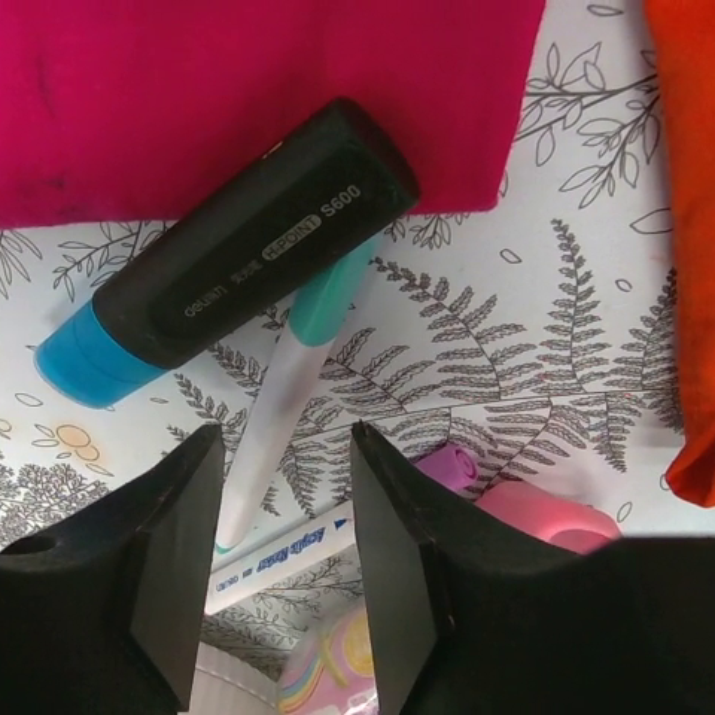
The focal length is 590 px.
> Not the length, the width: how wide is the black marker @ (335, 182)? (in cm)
2.4 cm
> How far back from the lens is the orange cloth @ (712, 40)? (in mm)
89 mm
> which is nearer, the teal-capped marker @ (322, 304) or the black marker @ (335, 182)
the black marker
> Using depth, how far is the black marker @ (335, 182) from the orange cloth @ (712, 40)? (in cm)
6.1 cm
